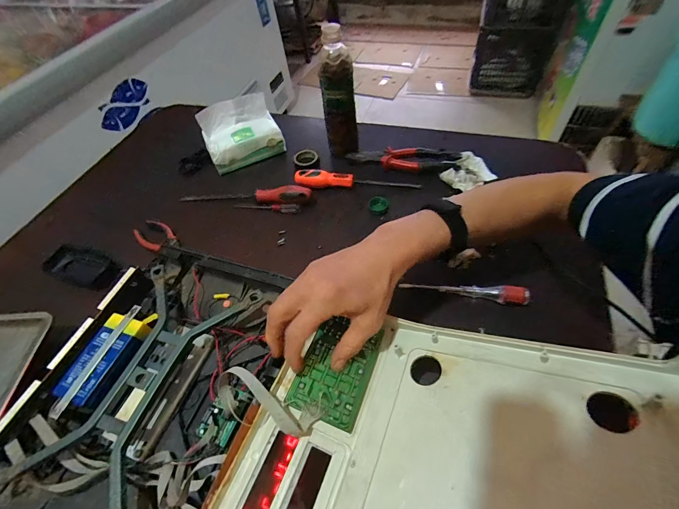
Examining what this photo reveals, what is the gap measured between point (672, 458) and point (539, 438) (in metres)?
0.079

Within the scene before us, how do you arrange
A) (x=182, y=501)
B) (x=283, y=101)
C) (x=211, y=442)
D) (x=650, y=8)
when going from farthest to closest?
(x=283, y=101), (x=650, y=8), (x=211, y=442), (x=182, y=501)

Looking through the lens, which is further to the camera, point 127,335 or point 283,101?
point 283,101

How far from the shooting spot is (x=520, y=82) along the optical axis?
200.9 cm

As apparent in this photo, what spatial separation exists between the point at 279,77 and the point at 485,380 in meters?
2.069

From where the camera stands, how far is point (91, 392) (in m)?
0.356

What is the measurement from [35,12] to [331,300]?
227.6 centimetres

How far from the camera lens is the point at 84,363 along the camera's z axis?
1.230 feet

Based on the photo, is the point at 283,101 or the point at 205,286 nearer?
the point at 205,286

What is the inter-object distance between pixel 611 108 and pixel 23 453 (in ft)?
6.740

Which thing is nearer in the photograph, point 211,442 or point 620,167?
point 211,442

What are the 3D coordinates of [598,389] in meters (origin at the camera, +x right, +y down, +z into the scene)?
(0.215, 0.112, 0.261)

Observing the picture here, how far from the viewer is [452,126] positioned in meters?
2.318

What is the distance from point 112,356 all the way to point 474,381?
1.298ft

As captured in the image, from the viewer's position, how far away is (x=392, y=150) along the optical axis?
0.608 metres

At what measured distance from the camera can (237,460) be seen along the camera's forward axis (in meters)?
0.288

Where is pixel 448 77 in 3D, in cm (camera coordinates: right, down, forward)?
(76.9, -123.8, 225.2)

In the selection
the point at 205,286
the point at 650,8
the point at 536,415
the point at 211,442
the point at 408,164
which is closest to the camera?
the point at 536,415

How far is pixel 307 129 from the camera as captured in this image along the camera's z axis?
2.435 feet

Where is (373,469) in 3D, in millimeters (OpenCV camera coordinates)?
(31, 190, 283)

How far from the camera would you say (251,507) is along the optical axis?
285mm

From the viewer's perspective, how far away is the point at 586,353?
275mm

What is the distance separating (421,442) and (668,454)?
0.172m
